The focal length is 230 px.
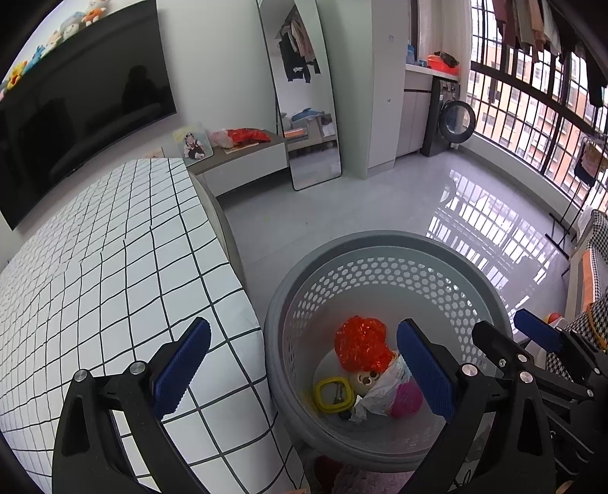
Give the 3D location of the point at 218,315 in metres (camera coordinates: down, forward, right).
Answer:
(0.050, 0.180, -0.072)

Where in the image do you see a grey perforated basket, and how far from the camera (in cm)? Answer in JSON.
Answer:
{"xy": [383, 243], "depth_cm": 28.0}

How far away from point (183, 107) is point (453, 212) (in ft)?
6.117

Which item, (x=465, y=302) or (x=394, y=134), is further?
(x=394, y=134)

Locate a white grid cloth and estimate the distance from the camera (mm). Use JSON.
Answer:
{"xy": [113, 266], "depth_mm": 226}

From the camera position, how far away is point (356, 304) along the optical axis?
0.345 m

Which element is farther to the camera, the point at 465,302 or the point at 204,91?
the point at 204,91

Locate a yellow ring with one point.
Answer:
(333, 393)

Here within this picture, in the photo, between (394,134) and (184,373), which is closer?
(184,373)

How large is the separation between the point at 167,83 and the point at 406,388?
61.11 inches

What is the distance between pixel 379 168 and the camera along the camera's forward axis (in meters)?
1.663

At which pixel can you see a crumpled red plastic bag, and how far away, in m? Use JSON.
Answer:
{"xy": [361, 344], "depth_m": 0.343}

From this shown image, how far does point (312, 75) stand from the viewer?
1.180 metres

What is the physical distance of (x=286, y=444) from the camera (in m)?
0.139

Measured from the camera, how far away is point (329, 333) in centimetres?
36.5

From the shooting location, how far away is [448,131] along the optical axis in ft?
5.583

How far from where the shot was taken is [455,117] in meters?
1.672

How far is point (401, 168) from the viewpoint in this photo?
177.4cm

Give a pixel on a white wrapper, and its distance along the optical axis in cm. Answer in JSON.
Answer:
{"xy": [383, 387], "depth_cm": 32.1}

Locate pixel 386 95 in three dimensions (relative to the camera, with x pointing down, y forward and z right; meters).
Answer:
(-1.052, 1.210, 0.539)

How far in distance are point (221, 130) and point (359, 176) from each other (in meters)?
1.048

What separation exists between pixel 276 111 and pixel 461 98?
1.992 meters
